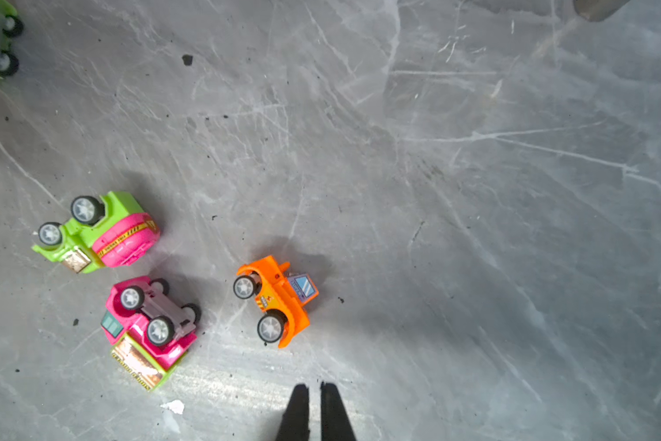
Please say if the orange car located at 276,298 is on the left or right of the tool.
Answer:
Left
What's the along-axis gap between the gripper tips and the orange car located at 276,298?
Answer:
2.2in
